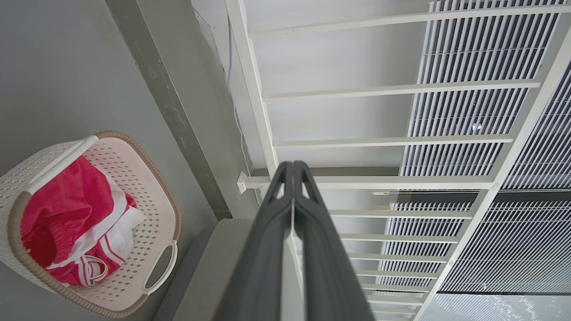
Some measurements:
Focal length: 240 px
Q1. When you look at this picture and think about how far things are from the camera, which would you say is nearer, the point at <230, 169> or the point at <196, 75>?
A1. the point at <196, 75>

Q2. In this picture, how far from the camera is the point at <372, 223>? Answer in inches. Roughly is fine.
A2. 47 in

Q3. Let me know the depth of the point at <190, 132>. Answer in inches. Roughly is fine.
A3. 27 in

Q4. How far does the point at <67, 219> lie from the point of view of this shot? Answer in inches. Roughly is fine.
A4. 13 in

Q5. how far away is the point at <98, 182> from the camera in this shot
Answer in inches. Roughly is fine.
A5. 15 in

